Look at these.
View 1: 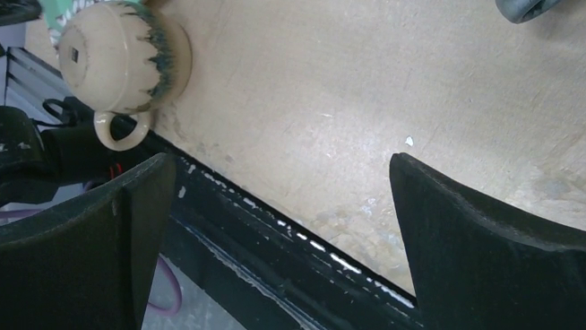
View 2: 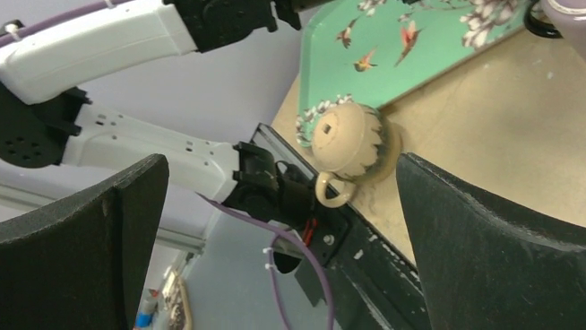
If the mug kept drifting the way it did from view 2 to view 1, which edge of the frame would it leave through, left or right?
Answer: left
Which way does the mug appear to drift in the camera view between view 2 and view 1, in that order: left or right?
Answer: left
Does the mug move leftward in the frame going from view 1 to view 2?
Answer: no
